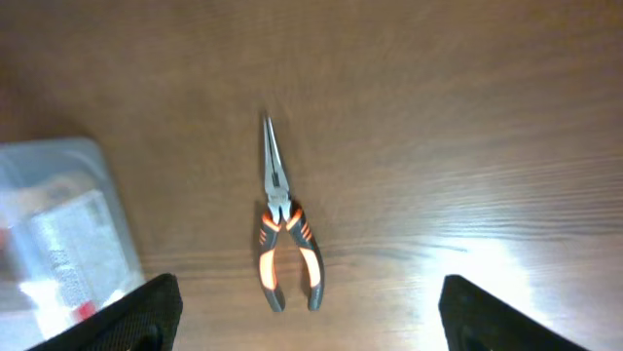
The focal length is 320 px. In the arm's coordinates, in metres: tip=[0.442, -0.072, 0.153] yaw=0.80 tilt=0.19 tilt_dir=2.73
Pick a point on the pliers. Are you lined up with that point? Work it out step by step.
Pliers: at (284, 213)
Spot straight below the gripper: (323, 166)
Gap right in the picture ≈ -0.030 m
Gap up in the picture ≈ -0.038 m
Picture right, in the arm's axes = (cos(yaw), sin(yaw)) = (cos(0.80), sin(0.80)) = (0.697, 0.717)
Picture up, in the arm's axes = (-sin(yaw), cos(yaw)) = (-0.717, 0.697)
Move = gap right * picture right + gap up * picture up = -0.030 * (0.697, 0.717) + (-0.038) * (-0.717, 0.697) = (0.006, -0.048) m
New position = tip + move = (0.442, -0.072) + (0.006, -0.048) = (0.448, -0.120) m
Length of the move = sqrt(0.006^2 + (-0.048)^2) = 0.048 m
Lined up (within 0.02 m)? 0.048 >= 0.02, so no
